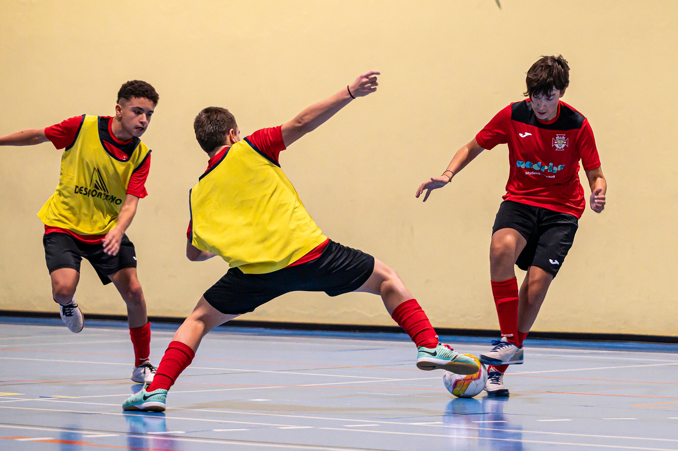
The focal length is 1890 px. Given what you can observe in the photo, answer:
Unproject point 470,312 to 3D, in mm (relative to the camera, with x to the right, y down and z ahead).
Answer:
(1275, 843, 18312)

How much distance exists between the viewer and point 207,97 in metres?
20.8

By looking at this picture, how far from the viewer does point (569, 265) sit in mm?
17641

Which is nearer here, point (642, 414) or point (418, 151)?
point (642, 414)

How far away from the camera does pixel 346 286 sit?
862 cm

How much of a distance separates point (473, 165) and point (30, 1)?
698 centimetres

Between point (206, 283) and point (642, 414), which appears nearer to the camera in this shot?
point (642, 414)

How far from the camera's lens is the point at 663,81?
55.8 feet

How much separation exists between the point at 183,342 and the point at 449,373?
1.90 metres

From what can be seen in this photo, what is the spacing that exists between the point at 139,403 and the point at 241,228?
91 cm

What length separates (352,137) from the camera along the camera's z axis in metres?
19.4

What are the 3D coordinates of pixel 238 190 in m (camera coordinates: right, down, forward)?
(-0.46, -0.16, 8.59)

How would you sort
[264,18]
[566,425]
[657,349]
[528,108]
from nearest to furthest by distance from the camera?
[566,425], [528,108], [657,349], [264,18]

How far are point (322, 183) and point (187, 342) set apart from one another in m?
11.1

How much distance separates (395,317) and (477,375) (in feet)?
3.93

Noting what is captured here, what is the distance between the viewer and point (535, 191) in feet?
34.2

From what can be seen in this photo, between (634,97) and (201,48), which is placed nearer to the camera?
(634,97)

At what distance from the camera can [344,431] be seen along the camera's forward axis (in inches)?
297

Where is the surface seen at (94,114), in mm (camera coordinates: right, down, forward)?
(-2817, -1282, 21781)

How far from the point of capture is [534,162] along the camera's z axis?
34.0 ft

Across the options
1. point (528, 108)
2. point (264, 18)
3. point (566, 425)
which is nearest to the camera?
point (566, 425)

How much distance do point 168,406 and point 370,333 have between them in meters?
10.4

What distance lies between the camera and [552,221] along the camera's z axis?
34.0 feet
